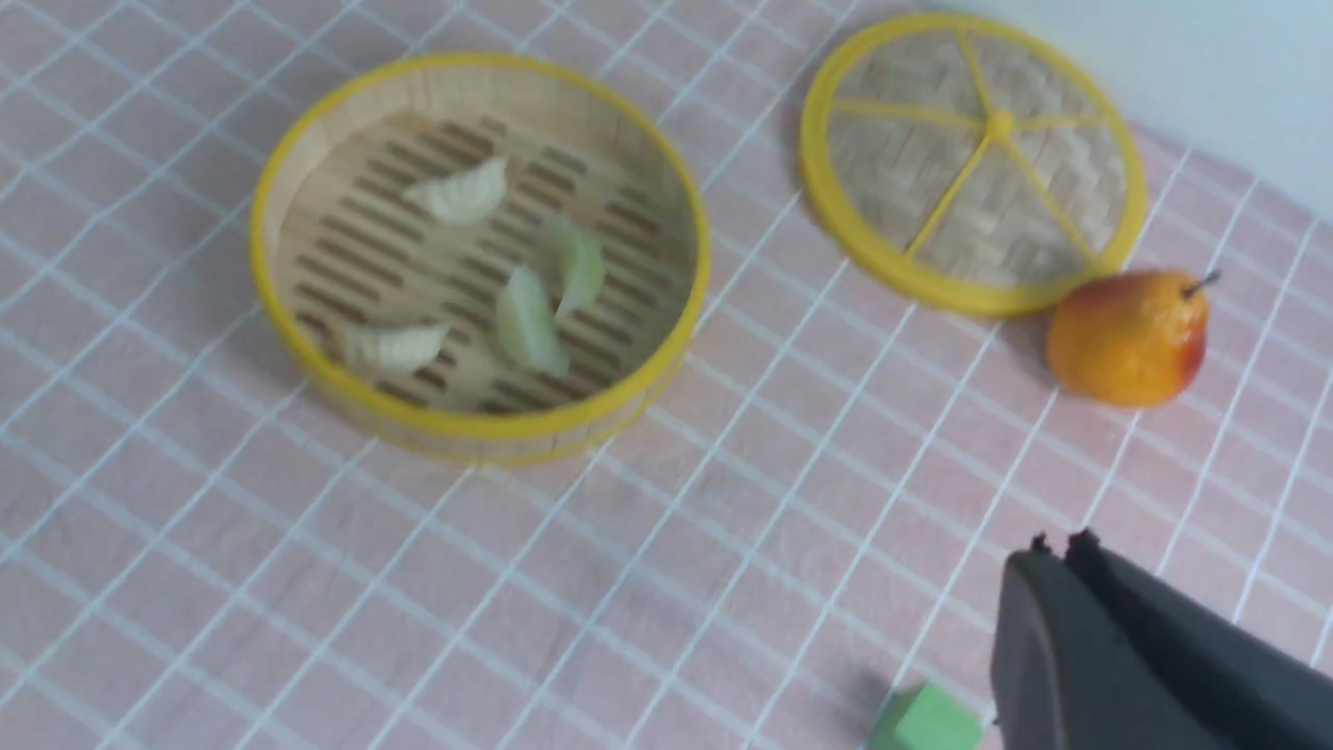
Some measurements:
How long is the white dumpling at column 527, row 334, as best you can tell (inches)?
about 2.0 inches
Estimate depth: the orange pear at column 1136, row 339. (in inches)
about 19.4 inches
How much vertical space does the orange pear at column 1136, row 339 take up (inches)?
about 3.5 inches
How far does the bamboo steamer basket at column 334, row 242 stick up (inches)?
about 2.4 inches
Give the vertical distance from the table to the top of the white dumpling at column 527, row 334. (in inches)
about 1.3 inches
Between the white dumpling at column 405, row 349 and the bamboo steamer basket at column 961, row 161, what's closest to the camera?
the white dumpling
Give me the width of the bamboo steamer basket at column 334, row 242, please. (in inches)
about 8.7 inches
